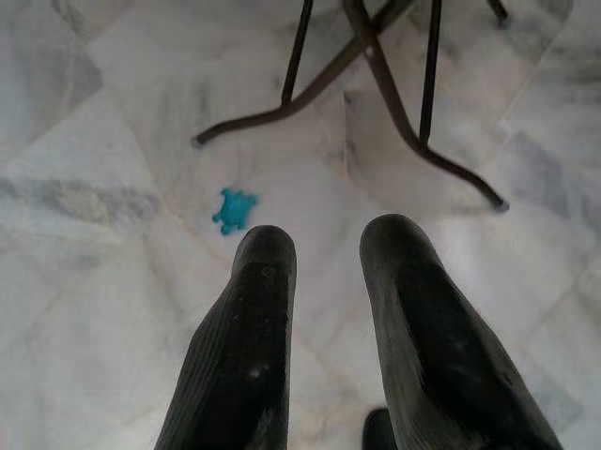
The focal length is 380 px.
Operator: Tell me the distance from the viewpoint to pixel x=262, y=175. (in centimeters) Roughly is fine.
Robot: roughly 78 cm
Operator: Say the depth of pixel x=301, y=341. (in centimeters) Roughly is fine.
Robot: roughly 68 cm
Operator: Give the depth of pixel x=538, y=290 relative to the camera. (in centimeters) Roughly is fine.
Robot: roughly 70 cm
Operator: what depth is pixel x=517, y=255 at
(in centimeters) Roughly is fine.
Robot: roughly 72 cm
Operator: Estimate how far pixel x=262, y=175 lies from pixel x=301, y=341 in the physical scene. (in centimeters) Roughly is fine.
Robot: roughly 33 cm
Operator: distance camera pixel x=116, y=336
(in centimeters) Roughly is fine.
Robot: roughly 69 cm
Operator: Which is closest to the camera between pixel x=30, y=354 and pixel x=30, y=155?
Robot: pixel x=30, y=354
